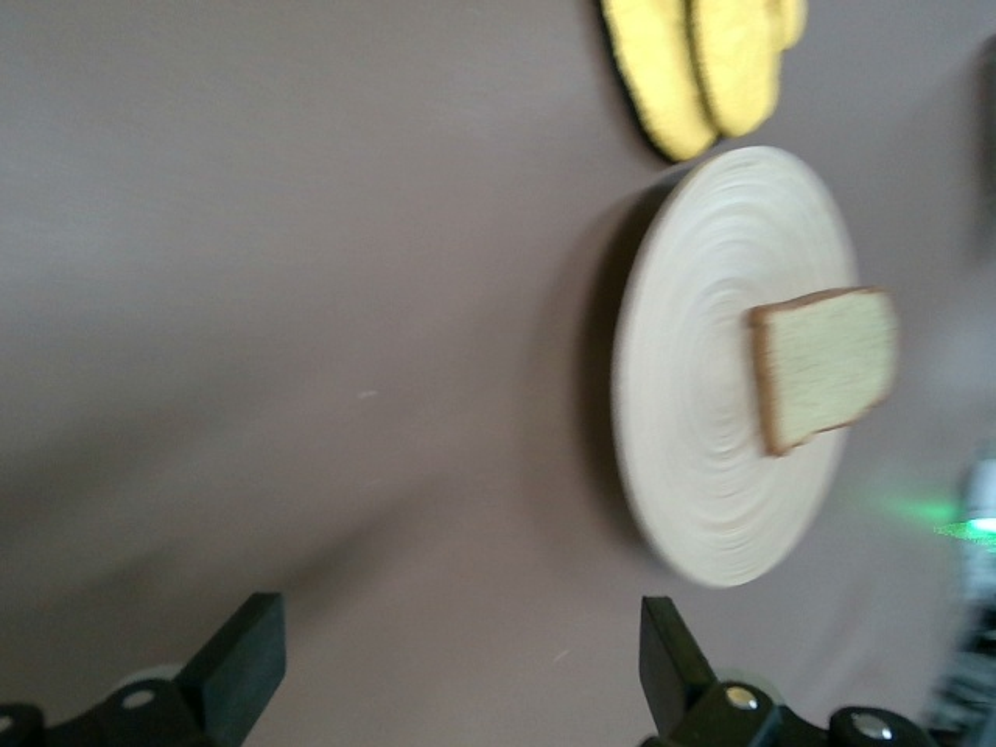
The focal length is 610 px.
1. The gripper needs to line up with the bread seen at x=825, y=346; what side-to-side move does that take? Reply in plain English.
Estimate: 260mm right.
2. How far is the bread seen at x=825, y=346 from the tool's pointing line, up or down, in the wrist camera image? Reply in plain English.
Approximately 62mm up.
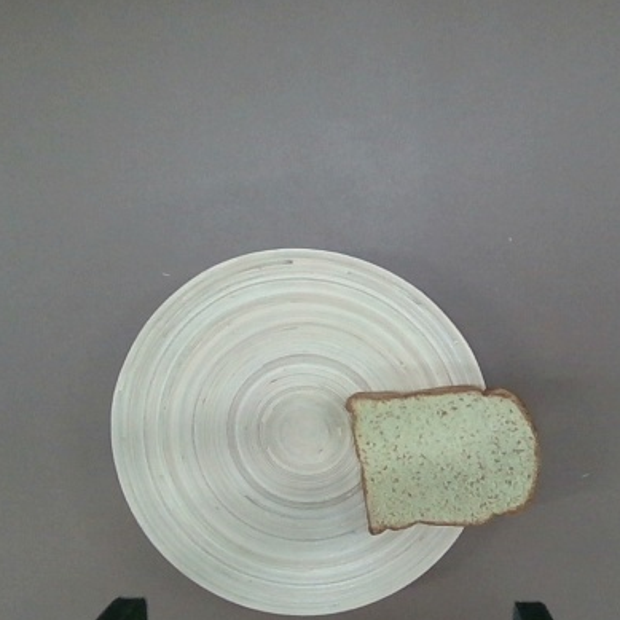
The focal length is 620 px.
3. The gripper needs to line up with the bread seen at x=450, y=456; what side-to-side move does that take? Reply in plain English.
Estimate: 71mm right.
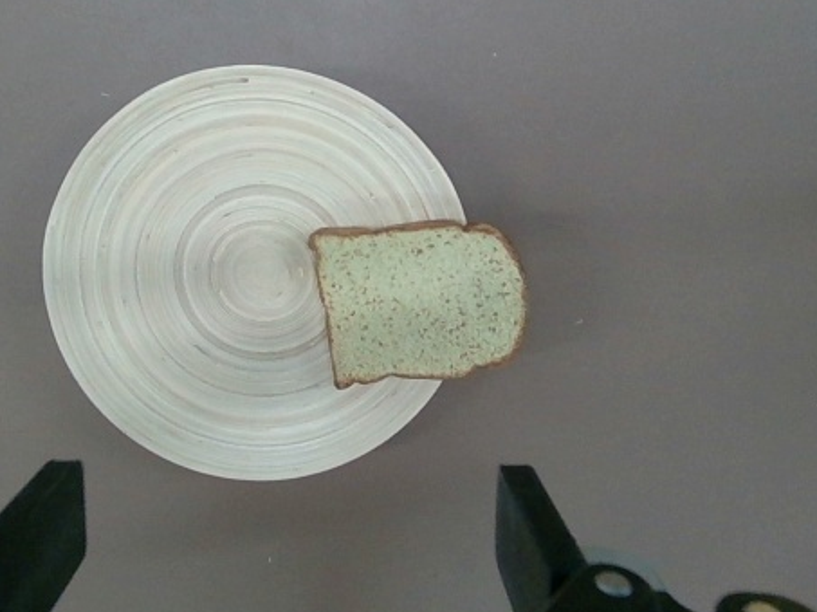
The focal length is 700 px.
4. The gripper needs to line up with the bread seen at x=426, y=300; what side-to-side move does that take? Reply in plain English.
Estimate: 71mm right.
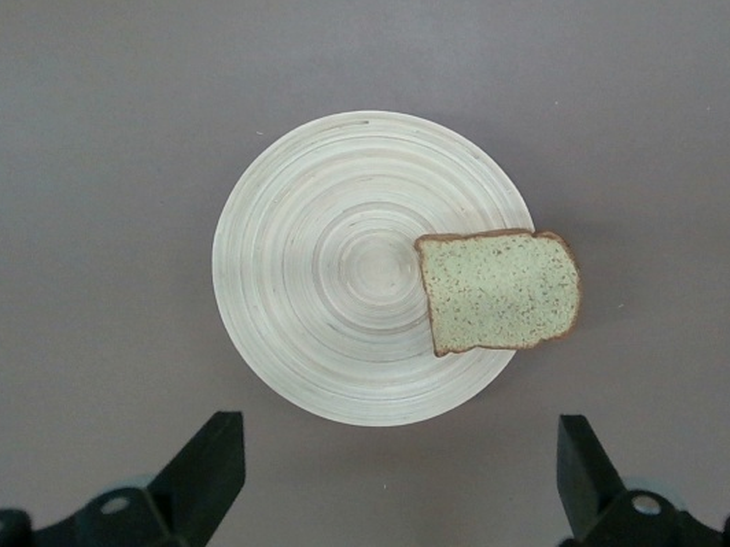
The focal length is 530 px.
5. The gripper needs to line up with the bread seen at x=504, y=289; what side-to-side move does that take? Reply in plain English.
Estimate: 71mm right.
